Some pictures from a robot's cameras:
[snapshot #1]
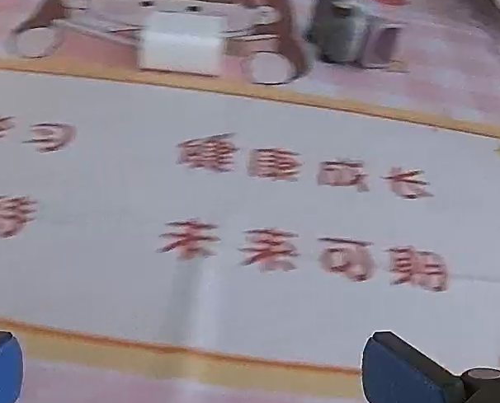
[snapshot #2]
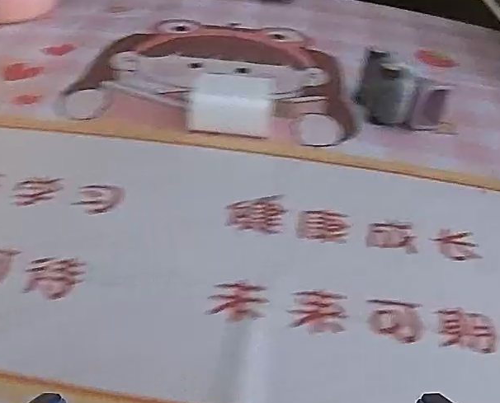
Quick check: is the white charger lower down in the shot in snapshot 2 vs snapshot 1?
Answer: Yes
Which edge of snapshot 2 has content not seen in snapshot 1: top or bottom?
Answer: Top
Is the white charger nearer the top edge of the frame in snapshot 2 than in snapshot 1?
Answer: No
